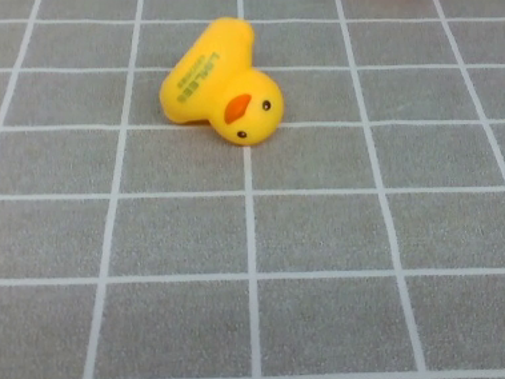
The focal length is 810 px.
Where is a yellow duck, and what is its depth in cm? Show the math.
Position in the image: (215, 87)
Endpoints: (187, 53), (276, 127)
Size in pixels = √((276 − 187)² + (127 − 53)²) = 116 px
True size ≈ 4.5 cm
Depth = focal length × true size / size in pixels = 810 × 4.5 / 116 = 31.4 cm
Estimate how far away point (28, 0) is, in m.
0.398
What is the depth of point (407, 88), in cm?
34.8
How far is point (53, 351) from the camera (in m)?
0.247
